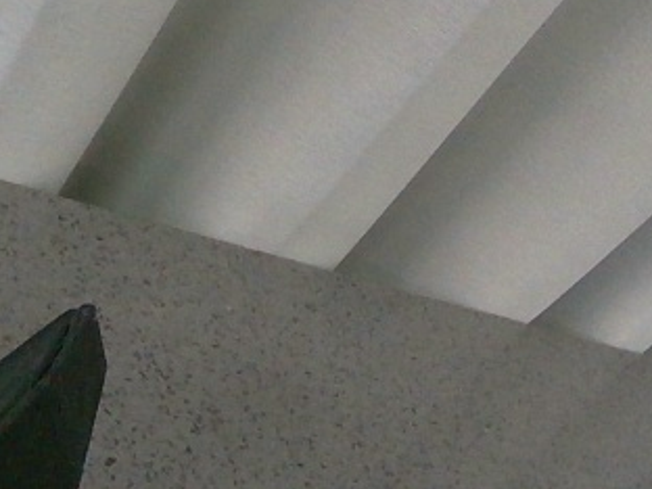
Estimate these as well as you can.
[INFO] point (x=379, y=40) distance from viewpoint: 34.4 centimetres
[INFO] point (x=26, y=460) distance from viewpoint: 8.3 centimetres
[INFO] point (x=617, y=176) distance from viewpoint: 44.5 centimetres
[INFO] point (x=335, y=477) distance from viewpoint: 33.8 centimetres
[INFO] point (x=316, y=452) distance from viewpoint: 34.2 centimetres
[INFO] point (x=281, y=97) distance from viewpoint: 37.0 centimetres
